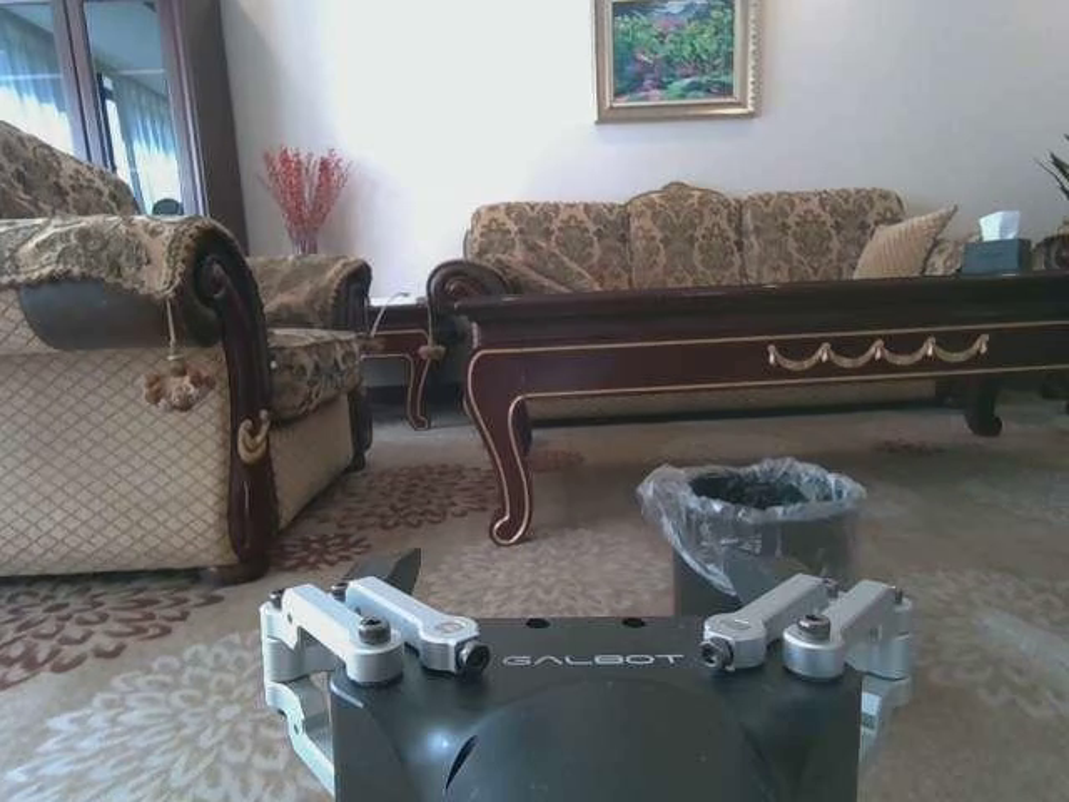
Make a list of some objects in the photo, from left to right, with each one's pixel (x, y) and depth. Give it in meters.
1. wooden glass cabinet: [136, 89], 2.856 m
2. beige patterned armchair: [171, 396], 0.986 m
3. red dried flower bouquet: [306, 187], 3.182 m
4. wooden side table: [403, 331], 2.575 m
5. gold framed painting: [657, 59], 3.209 m
6. floral patterned sofa: [678, 234], 3.053 m
7. black trash can: [735, 535], 0.711 m
8. beige striped cushion: [902, 249], 2.710 m
9. dark wooden coffee table: [979, 331], 1.322 m
10. tissue box: [1009, 254], 1.615 m

